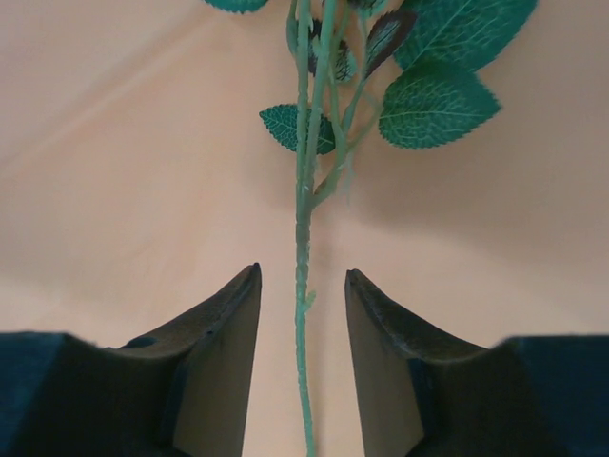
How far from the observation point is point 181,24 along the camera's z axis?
0.147 m

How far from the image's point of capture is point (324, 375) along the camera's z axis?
0.206m

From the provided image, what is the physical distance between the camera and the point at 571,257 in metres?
0.158

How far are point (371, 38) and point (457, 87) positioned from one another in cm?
3.1

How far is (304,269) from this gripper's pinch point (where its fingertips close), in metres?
0.030

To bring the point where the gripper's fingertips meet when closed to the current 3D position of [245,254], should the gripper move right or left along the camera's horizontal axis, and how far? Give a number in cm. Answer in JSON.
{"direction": "left", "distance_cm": 2.8}

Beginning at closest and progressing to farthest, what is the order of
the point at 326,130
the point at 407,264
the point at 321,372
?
the point at 326,130
the point at 407,264
the point at 321,372

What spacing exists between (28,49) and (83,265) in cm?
10.7

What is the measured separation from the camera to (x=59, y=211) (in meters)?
0.193

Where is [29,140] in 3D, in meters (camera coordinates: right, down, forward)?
(-0.134, -0.042, 0.180)

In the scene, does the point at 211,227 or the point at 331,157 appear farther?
the point at 211,227

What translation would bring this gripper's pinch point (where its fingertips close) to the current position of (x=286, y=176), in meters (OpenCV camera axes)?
(-0.007, -0.041, 0.016)

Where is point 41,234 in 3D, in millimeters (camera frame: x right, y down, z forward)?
(-144, 4, 201)

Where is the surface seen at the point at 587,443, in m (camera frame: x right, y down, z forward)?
(0.022, 0.017, 0.029)

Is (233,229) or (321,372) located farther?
(321,372)

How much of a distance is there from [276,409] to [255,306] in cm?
12.5

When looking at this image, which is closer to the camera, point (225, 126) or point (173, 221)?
point (225, 126)

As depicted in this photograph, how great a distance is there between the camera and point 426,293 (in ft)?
0.578

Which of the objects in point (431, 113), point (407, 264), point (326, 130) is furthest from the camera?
point (407, 264)

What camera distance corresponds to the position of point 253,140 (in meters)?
0.161

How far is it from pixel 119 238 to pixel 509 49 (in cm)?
19.3

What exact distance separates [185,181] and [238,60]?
6.0 centimetres

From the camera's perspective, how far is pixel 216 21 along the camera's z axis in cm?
14.5

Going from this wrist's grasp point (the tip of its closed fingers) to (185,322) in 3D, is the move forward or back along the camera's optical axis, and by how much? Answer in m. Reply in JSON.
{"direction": "back", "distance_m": 0.060}

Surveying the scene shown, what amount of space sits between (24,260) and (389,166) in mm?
208

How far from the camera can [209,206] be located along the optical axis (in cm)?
17.7

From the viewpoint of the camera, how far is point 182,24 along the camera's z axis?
0.483 feet
